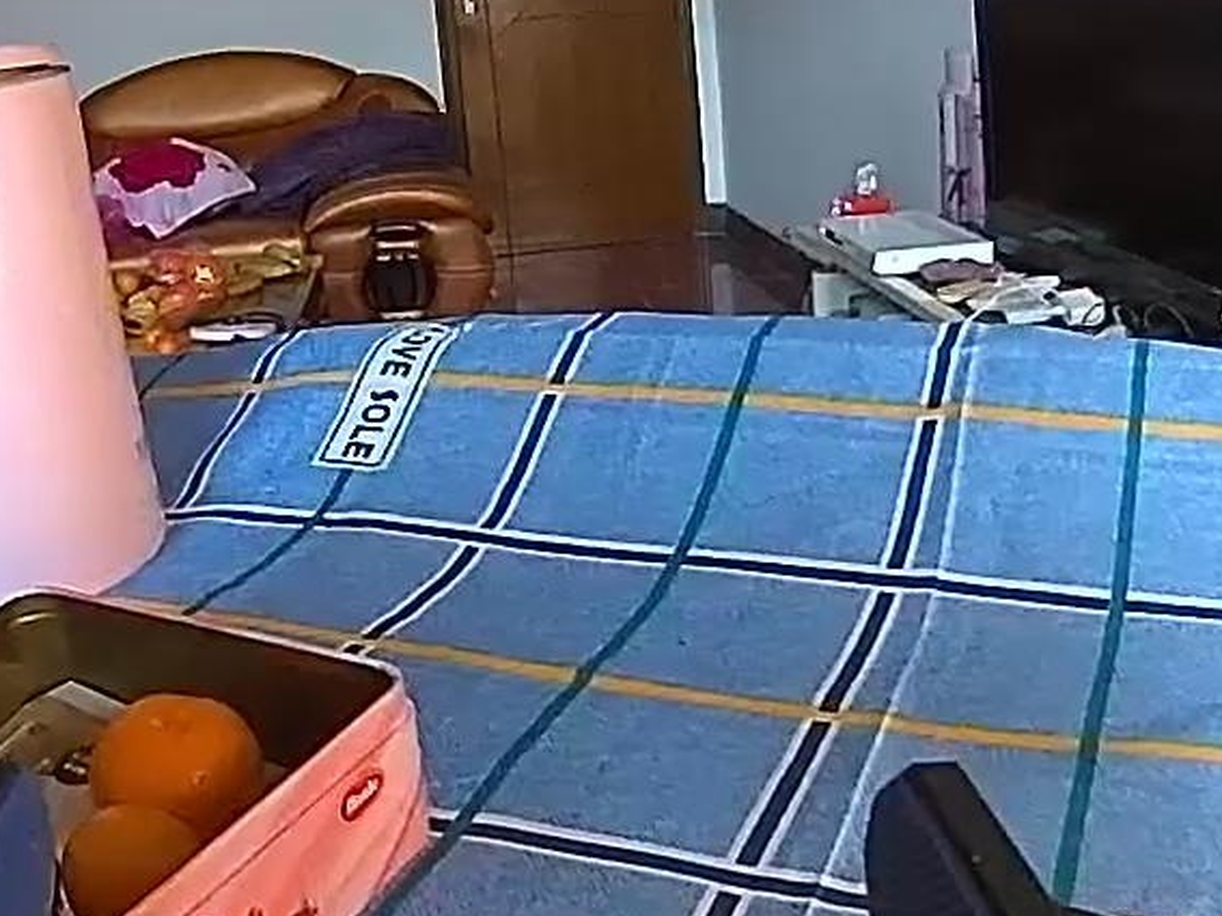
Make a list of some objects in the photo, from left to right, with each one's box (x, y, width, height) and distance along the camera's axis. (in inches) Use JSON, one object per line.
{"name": "brown leather sofa", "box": [82, 50, 414, 271], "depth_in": 155.6}
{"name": "orange fruit", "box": [88, 692, 179, 146], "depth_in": 12.9}
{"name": "pink floral pillow", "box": [93, 138, 163, 103], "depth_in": 141.7}

